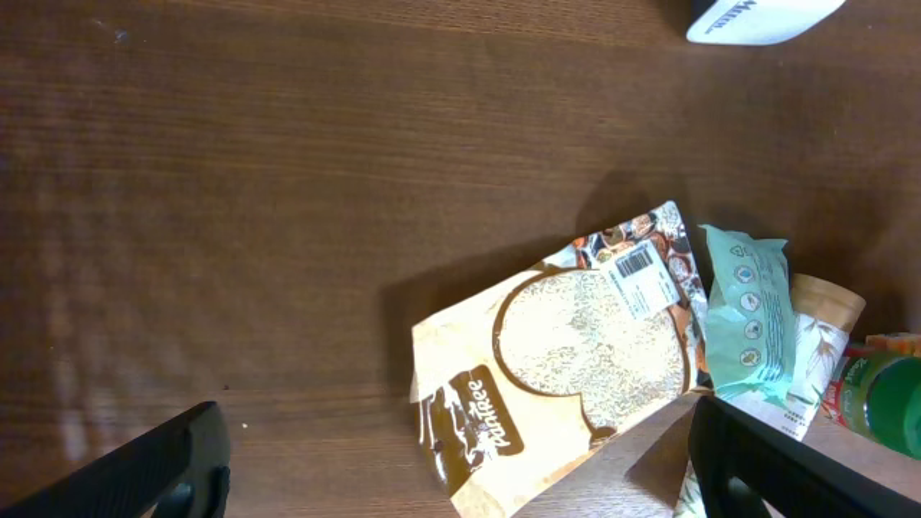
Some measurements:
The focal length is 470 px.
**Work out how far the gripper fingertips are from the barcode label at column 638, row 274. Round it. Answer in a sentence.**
From the fingertips, the distance to the barcode label at column 638, row 274 comes to 27 cm.

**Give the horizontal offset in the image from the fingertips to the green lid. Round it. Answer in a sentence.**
The left-right offset of the green lid with respect to the end effector is 28 cm to the right.

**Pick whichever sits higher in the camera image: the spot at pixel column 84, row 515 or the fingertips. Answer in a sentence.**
The fingertips are higher in the camera image.

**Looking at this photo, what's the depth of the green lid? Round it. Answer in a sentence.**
Looking through the camera, the green lid is about 30 cm away.

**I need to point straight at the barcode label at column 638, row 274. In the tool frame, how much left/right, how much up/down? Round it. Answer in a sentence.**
The in-plane displacement from the gripper axis to the barcode label at column 638, row 274 amounts to 13 cm to the right and 8 cm down.

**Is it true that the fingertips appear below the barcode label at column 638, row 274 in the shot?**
Yes.

